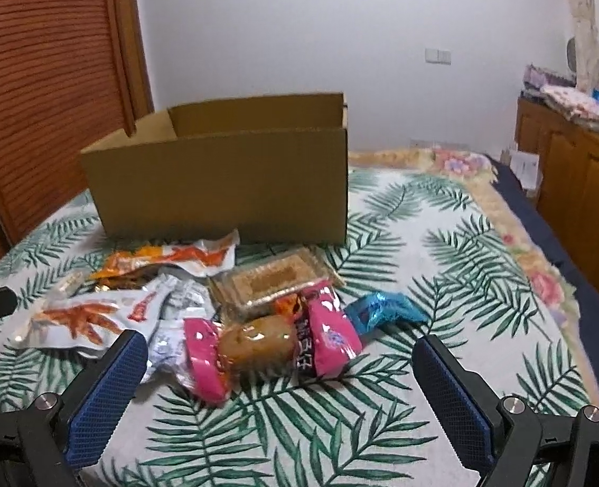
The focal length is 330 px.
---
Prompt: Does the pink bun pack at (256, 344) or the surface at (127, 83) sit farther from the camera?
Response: the surface at (127, 83)

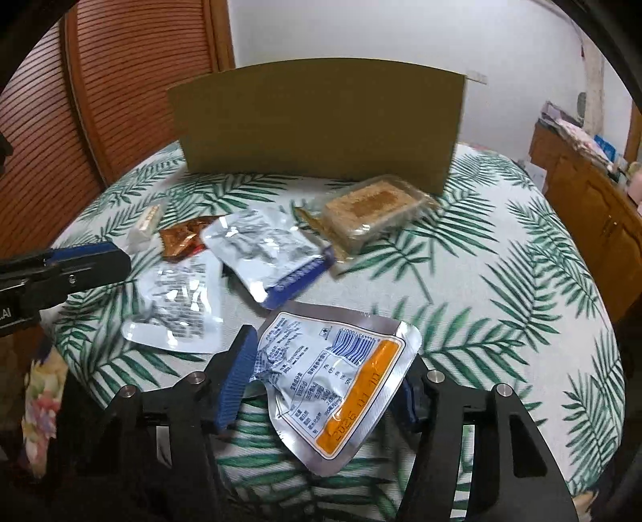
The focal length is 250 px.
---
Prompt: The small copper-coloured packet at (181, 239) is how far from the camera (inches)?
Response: around 6.5 inches

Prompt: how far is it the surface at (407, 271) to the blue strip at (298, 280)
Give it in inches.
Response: around 2.8 inches

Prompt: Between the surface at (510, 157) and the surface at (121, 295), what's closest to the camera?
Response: the surface at (121, 295)

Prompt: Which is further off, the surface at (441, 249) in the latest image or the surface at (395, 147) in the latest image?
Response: the surface at (395, 147) in the latest image

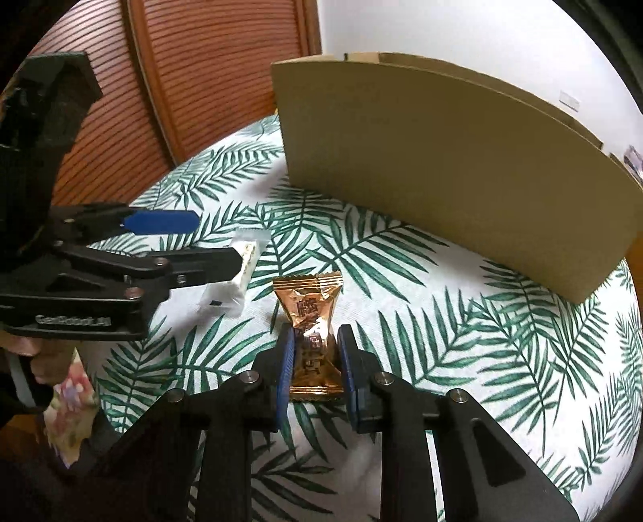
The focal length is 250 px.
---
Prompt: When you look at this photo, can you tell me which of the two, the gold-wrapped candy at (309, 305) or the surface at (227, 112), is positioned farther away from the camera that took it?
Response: the surface at (227, 112)

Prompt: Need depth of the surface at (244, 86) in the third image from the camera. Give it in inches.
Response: around 26.7 inches

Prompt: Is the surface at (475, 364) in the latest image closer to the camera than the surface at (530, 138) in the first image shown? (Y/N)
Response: Y

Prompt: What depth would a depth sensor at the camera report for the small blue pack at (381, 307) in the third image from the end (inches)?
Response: around 9.1 inches

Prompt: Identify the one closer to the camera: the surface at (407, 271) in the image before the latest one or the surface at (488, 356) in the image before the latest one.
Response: the surface at (488, 356) in the image before the latest one

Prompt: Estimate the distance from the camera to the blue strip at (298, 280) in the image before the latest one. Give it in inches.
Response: around 5.8 inches

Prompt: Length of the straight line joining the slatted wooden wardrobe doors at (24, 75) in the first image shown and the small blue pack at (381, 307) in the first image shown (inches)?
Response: around 42.2 inches

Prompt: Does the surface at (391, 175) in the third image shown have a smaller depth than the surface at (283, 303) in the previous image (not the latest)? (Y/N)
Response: N

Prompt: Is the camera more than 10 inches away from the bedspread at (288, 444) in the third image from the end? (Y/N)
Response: N

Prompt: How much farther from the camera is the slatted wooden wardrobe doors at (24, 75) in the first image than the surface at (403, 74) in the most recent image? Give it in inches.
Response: 19.3 inches

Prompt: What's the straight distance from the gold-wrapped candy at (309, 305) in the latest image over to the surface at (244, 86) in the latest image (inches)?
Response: around 35.2 inches

